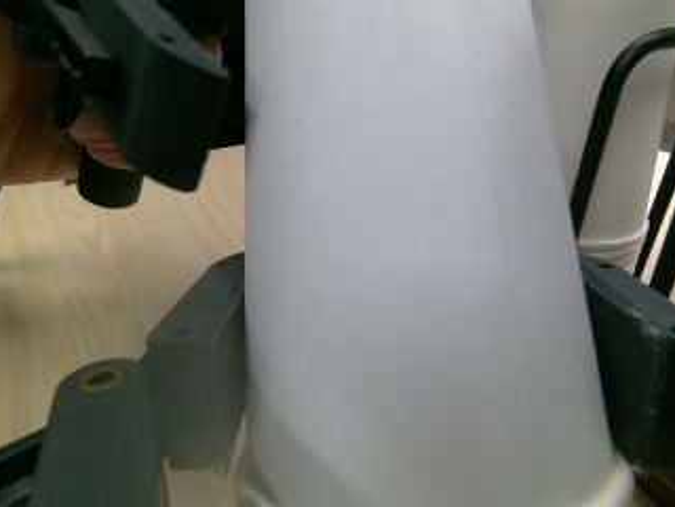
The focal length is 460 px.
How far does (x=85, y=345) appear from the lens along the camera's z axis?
0.218 metres

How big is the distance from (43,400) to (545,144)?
205 mm

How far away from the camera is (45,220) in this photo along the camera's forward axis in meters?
0.337

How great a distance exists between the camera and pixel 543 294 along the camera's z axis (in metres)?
0.066

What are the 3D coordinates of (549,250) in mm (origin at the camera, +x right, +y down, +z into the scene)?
(32, 0, 67)

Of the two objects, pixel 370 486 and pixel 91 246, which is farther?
pixel 91 246

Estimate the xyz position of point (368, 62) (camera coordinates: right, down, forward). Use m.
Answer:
(0.004, -0.026, 0.062)

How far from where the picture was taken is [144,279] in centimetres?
26.6

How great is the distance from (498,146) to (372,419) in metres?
0.043

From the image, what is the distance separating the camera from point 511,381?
0.062m

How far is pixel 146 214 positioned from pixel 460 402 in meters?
0.323

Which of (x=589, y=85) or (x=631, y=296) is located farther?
(x=589, y=85)

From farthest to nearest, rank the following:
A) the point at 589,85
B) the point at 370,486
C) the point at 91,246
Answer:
the point at 91,246 → the point at 589,85 → the point at 370,486

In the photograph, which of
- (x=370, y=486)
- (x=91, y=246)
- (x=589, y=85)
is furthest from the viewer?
(x=91, y=246)

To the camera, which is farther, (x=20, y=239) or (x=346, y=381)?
(x=20, y=239)

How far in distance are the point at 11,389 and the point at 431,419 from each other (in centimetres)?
20.0

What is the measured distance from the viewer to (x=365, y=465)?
2.44 inches

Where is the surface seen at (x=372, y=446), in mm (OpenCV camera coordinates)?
(5, 26, 62)

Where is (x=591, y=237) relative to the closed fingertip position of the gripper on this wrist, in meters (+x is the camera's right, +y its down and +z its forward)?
(0.084, -0.015, 0.063)

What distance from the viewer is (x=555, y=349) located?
0.215 ft

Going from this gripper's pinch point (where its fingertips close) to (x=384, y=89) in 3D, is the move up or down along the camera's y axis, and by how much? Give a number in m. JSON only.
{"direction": "up", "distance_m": 0.031}

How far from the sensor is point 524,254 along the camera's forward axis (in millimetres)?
65

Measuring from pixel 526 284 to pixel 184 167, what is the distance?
2.25 inches

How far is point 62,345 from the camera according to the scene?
218 millimetres

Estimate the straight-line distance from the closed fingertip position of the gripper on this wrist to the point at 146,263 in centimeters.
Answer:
21.4

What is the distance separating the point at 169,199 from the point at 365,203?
13.08 inches

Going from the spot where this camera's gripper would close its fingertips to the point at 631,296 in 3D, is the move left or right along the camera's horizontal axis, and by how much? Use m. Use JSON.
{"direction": "right", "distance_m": 0.032}
